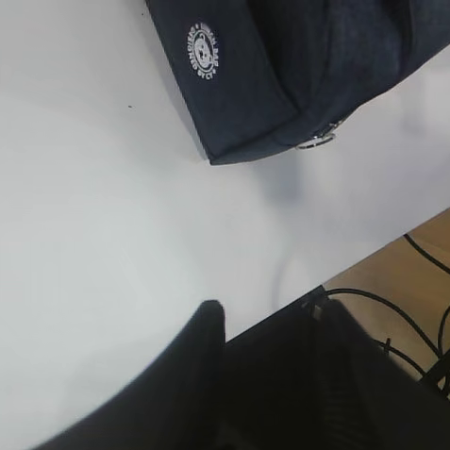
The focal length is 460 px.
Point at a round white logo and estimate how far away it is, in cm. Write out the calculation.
Location: (202, 42)
Opposite edges: (202, 23), (202, 77)
Apparent span = 77 − 23 = 54 px
Physical span ≈ 3.3 cm
Distance from the camera = focal length × physical span ÷ apparent span = 460 × 3.3 ÷ 54 = 28.1 cm
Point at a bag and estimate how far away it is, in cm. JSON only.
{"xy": [271, 73], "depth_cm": 24.9}
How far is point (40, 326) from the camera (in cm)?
29.8
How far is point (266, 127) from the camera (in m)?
0.278
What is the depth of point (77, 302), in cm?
30.8
